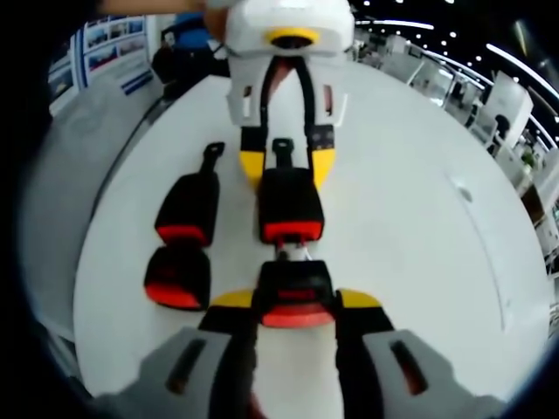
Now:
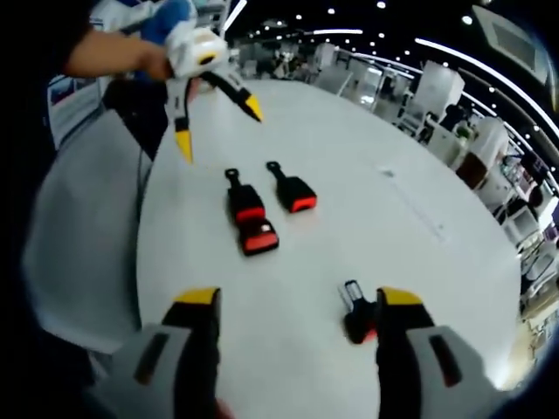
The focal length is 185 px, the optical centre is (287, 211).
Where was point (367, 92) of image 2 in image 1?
[437, 93]
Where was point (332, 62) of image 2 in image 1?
[403, 56]
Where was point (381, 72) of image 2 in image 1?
[452, 76]
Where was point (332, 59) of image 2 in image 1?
[403, 53]
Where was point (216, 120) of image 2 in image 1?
hidden
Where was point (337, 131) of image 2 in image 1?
[401, 118]
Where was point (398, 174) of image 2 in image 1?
[475, 196]
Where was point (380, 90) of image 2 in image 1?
[450, 94]
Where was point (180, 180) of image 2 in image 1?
[154, 156]
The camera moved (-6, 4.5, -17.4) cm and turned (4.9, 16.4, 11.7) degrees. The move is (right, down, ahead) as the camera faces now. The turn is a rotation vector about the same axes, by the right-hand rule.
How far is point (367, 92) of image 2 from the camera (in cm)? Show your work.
Match in image 1: (437, 93)
Lens distortion: too large to triangulate
Depth ~ 378.7 cm
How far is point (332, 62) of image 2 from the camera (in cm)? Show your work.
Match in image 1: (403, 56)
Lens distortion: too large to triangulate
Depth ~ 374.4 cm
